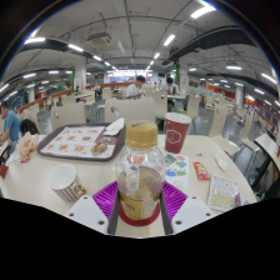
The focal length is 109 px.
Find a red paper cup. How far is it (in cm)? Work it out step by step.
Position in the image: (176, 131)
Endpoints: (166, 133), (187, 133)
Apparent size = 187 − 166 = 21 px
Real size ≈ 6.6 cm
Depth = focal length × real size ÷ apparent size = 109 × 6.6 ÷ 21 = 34.3 cm
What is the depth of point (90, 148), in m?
0.372
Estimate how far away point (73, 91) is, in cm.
536.7
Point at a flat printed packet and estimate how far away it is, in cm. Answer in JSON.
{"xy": [223, 191], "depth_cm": 20.3}
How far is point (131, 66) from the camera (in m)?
6.762
